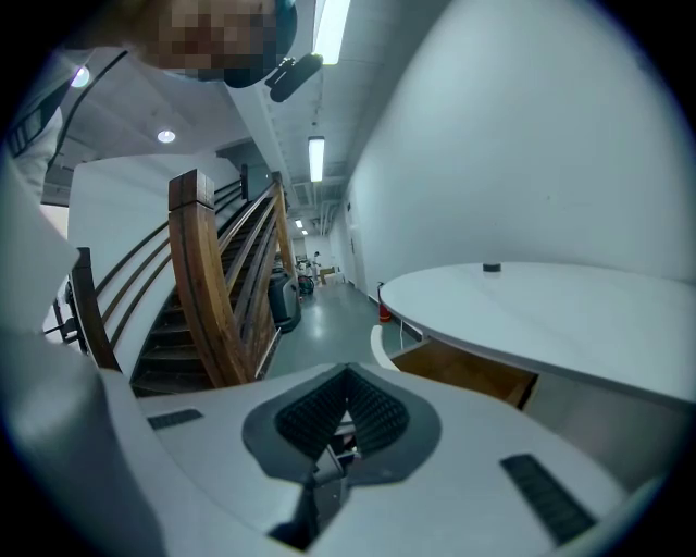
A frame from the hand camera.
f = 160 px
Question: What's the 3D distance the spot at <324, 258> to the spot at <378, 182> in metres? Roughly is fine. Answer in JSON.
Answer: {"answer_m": 3.4}

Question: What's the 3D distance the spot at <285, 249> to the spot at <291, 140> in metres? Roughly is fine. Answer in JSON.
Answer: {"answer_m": 1.6}

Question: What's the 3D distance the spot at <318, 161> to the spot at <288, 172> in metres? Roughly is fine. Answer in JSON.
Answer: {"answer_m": 0.9}

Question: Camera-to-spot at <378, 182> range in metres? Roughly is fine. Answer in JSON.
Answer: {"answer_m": 1.6}

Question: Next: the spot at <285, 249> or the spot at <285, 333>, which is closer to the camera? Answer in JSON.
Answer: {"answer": "spot at <285, 333>"}

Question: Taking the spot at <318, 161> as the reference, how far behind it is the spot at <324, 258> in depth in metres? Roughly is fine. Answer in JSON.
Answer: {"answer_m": 2.9}

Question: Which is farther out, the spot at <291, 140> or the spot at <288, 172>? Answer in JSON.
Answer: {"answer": "spot at <288, 172>"}

